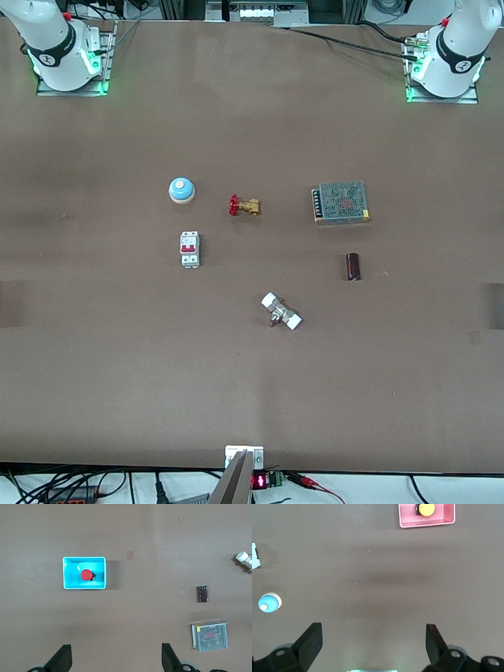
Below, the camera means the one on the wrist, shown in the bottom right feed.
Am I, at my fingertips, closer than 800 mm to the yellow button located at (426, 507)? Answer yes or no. yes
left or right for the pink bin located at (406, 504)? right
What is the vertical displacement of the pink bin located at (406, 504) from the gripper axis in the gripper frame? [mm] 190 mm up
